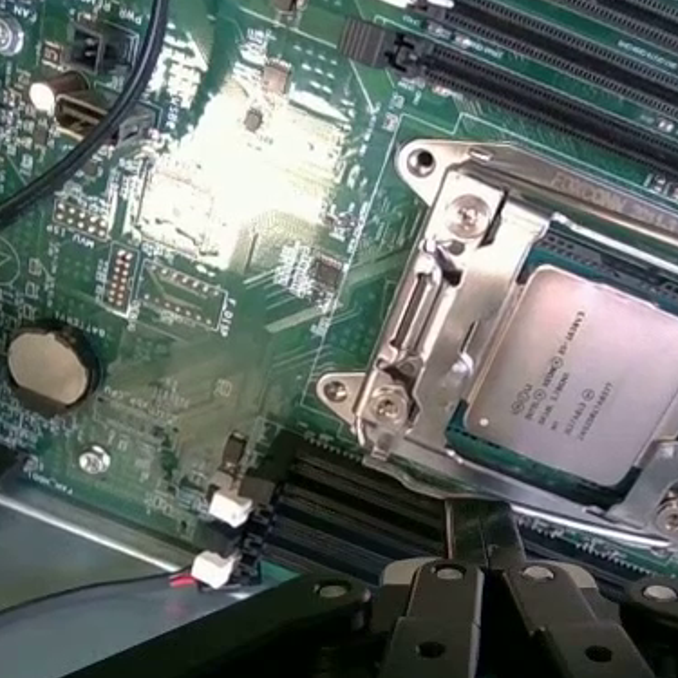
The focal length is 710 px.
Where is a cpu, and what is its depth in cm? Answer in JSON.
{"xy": [583, 384], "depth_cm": 14.6}
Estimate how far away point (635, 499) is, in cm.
15.6
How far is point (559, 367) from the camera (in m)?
0.145
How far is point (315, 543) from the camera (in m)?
0.176
